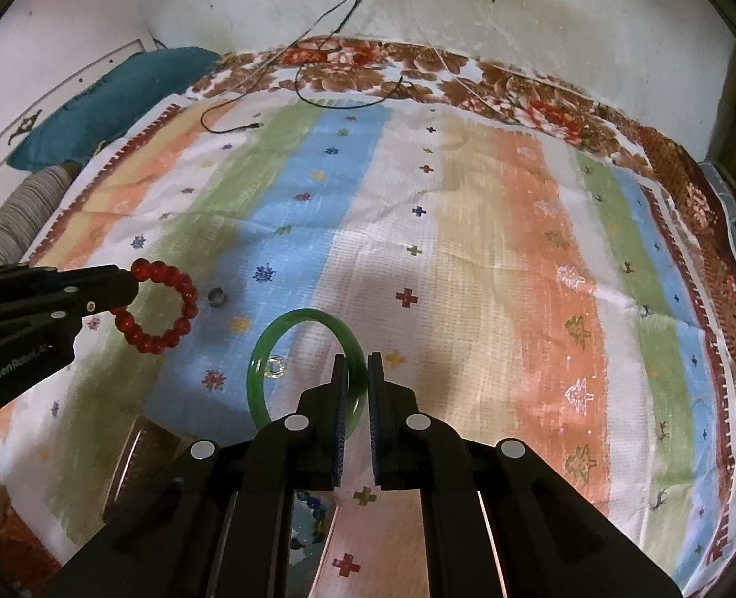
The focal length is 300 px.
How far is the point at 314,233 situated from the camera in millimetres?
315

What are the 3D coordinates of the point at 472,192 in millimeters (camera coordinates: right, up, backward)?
(137, 138, -361)

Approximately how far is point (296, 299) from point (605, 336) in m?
0.333

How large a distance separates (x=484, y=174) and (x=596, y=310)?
24.4 centimetres

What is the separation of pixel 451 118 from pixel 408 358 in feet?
1.589

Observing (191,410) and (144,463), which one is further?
(191,410)

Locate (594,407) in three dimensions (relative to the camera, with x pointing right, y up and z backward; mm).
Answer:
(219, -106, -218)

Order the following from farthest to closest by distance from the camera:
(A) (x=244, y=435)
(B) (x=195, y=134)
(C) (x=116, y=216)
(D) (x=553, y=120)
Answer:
(D) (x=553, y=120) → (B) (x=195, y=134) → (C) (x=116, y=216) → (A) (x=244, y=435)

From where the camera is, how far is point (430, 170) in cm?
39.6

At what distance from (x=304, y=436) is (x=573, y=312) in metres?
0.309

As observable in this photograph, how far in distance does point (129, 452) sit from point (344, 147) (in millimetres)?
451

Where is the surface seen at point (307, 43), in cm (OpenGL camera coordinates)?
(-17.4, 75.9, -64.7)

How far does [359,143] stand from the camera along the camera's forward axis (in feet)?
1.394

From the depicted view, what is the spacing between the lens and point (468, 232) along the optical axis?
32.0cm

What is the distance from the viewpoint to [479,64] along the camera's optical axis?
56.9 centimetres

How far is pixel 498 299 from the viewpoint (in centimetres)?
27.5

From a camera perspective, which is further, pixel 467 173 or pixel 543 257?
pixel 467 173

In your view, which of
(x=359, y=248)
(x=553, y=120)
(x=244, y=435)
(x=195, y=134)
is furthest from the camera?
(x=553, y=120)

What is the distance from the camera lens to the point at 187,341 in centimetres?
24.3

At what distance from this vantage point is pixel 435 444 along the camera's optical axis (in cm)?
7.1

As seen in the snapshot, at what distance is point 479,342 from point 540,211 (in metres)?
0.240

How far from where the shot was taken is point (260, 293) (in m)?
0.277

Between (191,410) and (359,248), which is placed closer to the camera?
(191,410)
